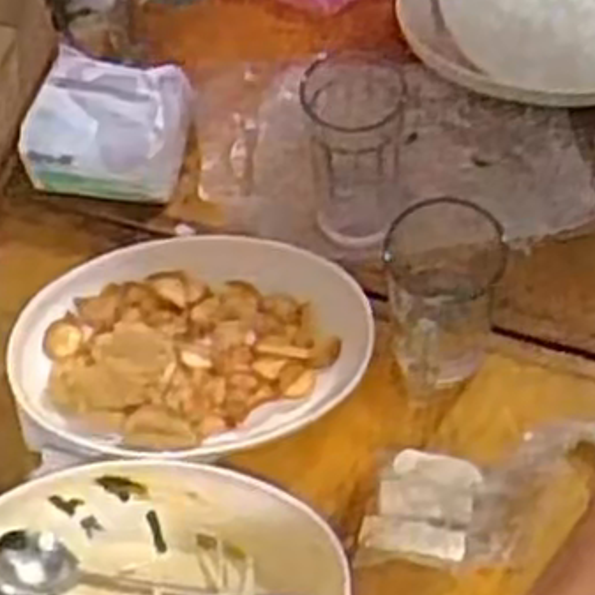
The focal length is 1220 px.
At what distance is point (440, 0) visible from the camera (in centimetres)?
89.7

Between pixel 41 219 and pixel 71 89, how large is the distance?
0.098m

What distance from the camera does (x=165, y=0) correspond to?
0.969 metres

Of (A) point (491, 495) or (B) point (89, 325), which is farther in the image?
(B) point (89, 325)

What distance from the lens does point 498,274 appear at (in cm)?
82.2

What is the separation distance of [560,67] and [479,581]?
377 millimetres

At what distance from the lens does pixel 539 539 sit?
0.741m

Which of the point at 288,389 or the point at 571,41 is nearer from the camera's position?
the point at 288,389

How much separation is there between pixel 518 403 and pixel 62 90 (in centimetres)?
38.0

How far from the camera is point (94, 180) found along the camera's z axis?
86.8 cm

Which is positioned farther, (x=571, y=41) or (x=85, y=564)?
(x=571, y=41)

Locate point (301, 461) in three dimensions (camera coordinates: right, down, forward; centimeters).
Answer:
(0.2, 10.3, 76.7)

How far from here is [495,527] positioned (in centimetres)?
73.8

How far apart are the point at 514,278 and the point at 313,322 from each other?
0.139 m

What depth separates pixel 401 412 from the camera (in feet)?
2.585

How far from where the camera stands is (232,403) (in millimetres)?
797

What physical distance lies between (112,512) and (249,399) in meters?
0.112

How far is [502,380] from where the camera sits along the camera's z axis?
79.9 centimetres

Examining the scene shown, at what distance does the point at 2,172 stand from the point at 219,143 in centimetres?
15.5

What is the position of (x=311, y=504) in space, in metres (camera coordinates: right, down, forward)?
(0.009, 0.127, 0.750)

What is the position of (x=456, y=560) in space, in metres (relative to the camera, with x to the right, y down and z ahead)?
(0.096, 0.158, 0.731)
